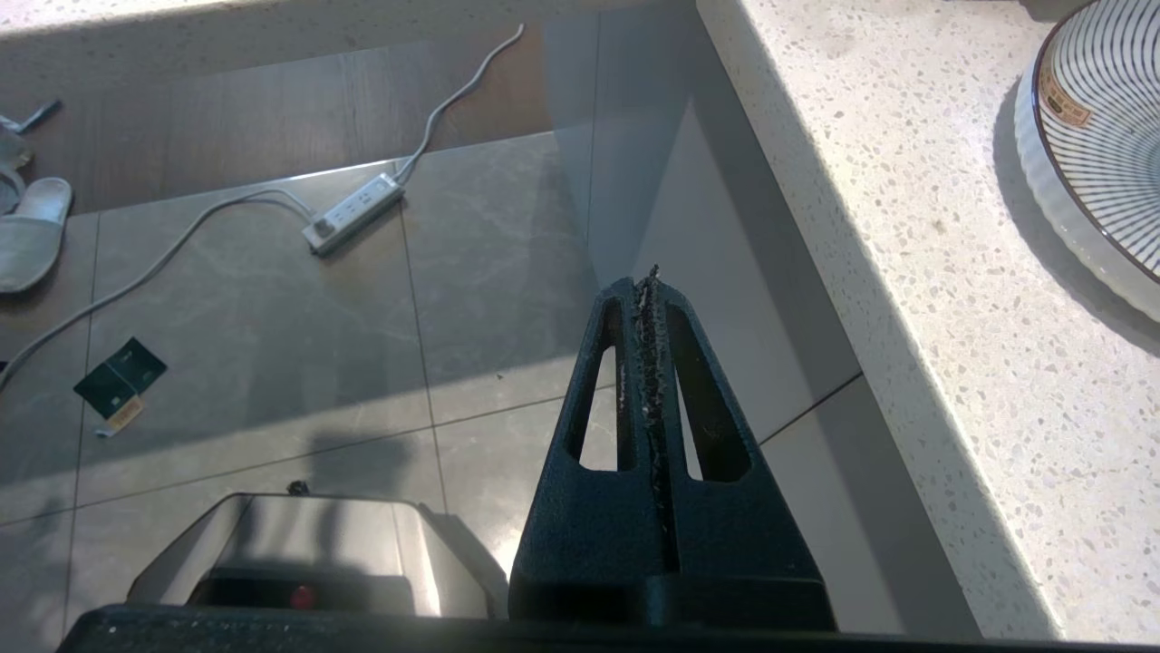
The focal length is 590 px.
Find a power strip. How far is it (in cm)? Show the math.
Position in the image: (364, 205)
Endpoints: (310, 246), (395, 182)
Apparent size = √((395 - 310)² + (246 - 182)²) = 106 px
Real size ≈ 20.1 cm
Depth = focal length · real size / apparent size = 590 · 20.1 / 106 = 111.9 cm
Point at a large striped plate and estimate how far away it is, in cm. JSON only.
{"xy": [1089, 87], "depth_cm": 22.6}
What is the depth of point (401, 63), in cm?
129.7
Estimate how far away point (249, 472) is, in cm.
94.9
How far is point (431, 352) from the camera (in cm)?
105.1
